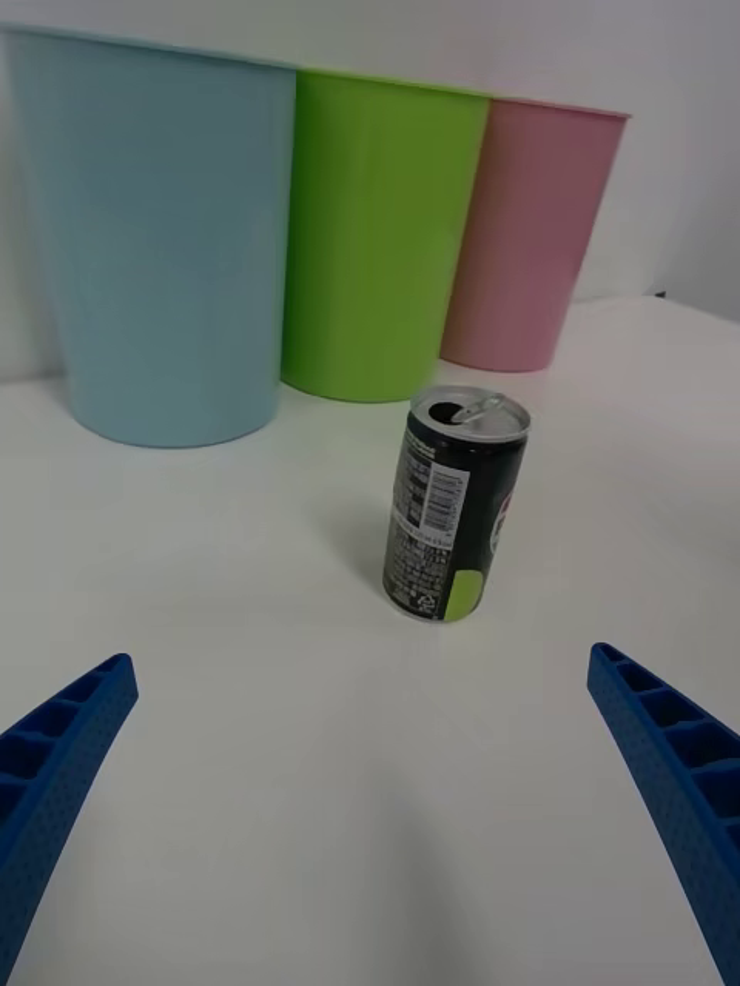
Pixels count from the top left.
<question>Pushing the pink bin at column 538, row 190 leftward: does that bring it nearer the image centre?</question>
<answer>yes</answer>
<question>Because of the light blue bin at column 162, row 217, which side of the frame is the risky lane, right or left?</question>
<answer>left</answer>
